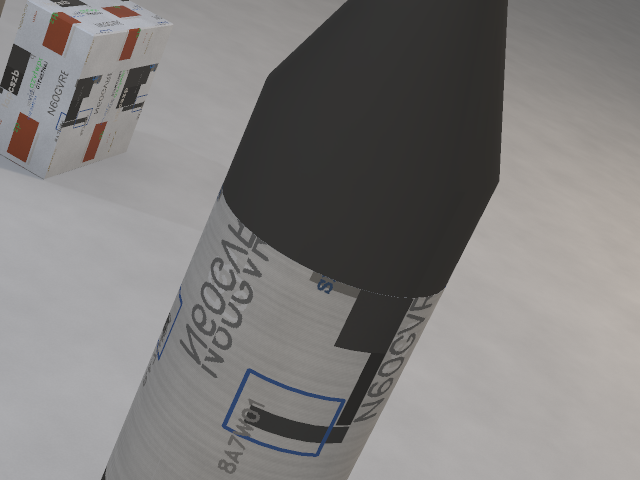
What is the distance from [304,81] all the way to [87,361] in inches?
9.58

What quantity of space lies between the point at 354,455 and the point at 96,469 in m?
0.134

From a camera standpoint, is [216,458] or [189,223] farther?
[189,223]

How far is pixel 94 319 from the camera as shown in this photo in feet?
1.847

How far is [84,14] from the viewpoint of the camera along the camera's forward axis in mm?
670

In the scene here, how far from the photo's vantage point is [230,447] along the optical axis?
354 millimetres

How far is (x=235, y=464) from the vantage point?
0.356 metres

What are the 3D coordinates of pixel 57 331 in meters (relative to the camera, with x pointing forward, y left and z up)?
(0.540, 0.120, -0.042)

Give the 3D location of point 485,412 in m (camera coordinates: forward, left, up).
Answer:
(0.642, -0.090, -0.094)

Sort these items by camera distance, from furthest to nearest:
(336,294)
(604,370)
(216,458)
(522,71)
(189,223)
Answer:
(522,71)
(604,370)
(189,223)
(216,458)
(336,294)

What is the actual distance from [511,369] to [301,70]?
412mm

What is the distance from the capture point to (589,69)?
71.11 inches

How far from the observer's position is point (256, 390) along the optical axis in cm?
34.7

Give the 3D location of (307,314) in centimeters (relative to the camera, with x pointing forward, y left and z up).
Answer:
(33.6, 0.4, -2.1)

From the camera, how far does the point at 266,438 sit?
352 millimetres

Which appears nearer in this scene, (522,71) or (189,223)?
(189,223)

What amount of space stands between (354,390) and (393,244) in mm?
50

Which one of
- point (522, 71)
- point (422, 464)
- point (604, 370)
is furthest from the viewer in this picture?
point (522, 71)

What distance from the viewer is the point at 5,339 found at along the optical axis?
51.7 cm

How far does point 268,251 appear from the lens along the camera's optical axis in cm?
33.5

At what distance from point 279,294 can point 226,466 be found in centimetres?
5.9

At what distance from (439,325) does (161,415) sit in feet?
1.232
